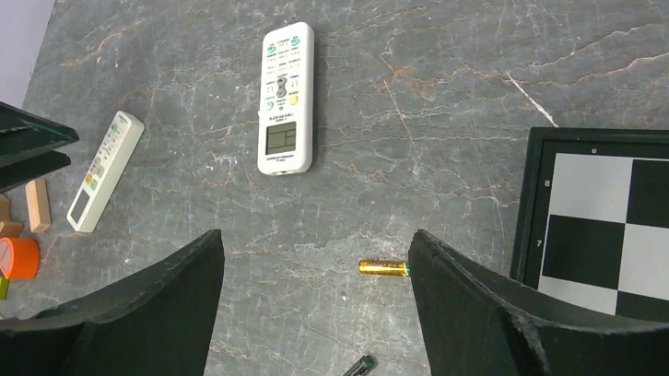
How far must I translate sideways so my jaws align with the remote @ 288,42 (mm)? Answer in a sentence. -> I need to move sideways to line up with the remote @ 288,42, and the move is 26 millimetres to the left.
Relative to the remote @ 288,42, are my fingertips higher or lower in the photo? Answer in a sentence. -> The fingertips are lower in the photo.
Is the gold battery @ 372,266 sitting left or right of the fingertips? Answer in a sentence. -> In the photo, the gold battery @ 372,266 is found to the right of the gripper.
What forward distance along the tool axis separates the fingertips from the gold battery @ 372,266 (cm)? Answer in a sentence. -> In the pointing direction, the distance still to close between the jaws and the gold battery @ 372,266 is 5.9 centimetres.
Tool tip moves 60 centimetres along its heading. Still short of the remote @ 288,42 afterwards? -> Nope.
